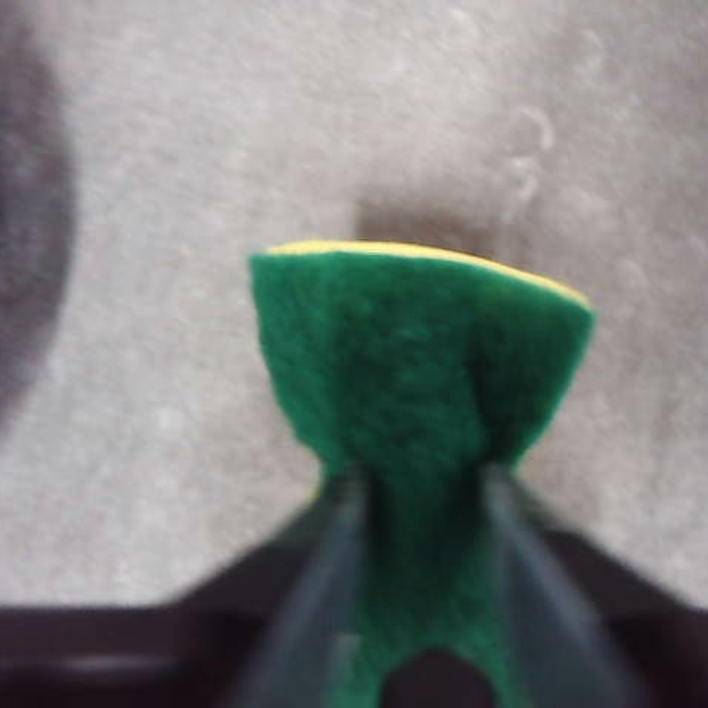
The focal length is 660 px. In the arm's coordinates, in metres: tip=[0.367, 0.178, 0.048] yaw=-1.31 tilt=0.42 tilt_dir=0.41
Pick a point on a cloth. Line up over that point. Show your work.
Cloth: pixel (416, 356)
Going straight down, the gripper lands at: (425, 480)
Gap right in the image ≈ -0.002 m
Gap up in the image ≈ 0.024 m
Image right, in the arm's axes = (cos(yaw), sin(yaw)) = (cos(-1.31), sin(-1.31)) = (0.258, -0.966)
Image up, in the arm's axes = (-sin(yaw), cos(yaw)) = (0.966, 0.258)
Move = gap right × image right + gap up × image up = -0.002 × (0.258, -0.966) + 0.024 × (0.966, 0.258) = (0.023, 0.008) m
Target = tip + move = (0.367, 0.178) + (0.023, 0.008) = (0.390, 0.186) m
Length of the move = √(0.023² + 0.008²) = 0.024 m
Lined up before the move (within 0.02 m)? 0.024 ≥ 0.02, so no
